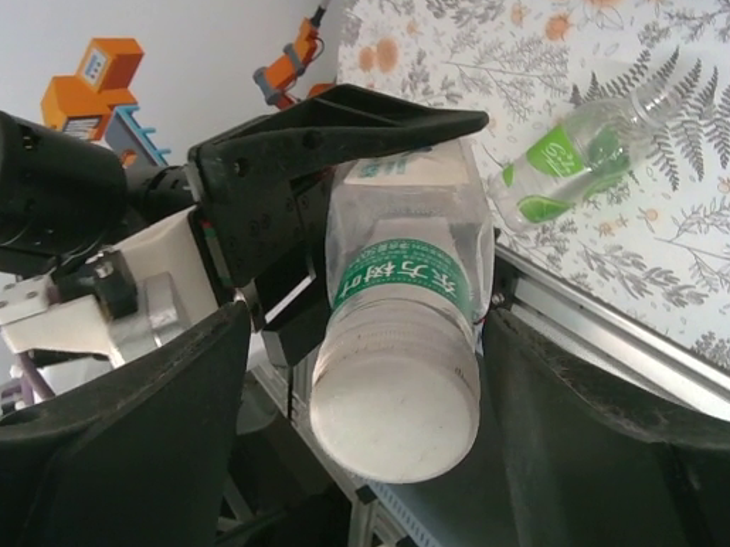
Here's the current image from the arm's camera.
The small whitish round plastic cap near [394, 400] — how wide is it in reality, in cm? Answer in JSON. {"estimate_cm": 3.7}
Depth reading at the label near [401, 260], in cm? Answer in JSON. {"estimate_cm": 15.5}
